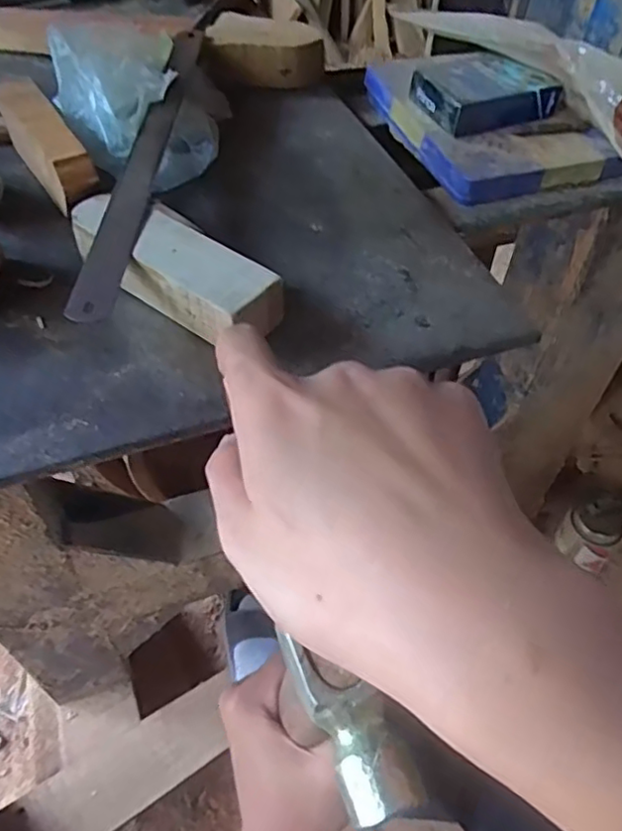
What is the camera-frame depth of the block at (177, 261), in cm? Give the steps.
Edges: (76, 206), (276, 327)
Physical size across the line of sight: about 12.1 cm
Size in the image = sqrt((276 - 76)^2 + (327 - 206)^2) = 234 px
Focal length: about 640 px
Depth = focal length * physical size / size in the image = 640 * 12.1 / 234 = 33.1 cm
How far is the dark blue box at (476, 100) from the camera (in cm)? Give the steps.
Edges: (419, 108), (557, 81)
Physical size across the line of sight: about 9.9 cm
Size in the image = sqrt((557 - 419)^2 + (108 - 81)^2) = 141 px
Depth = focal length * physical size / size in the image = 640 * 9.9 / 141 = 44.9 cm
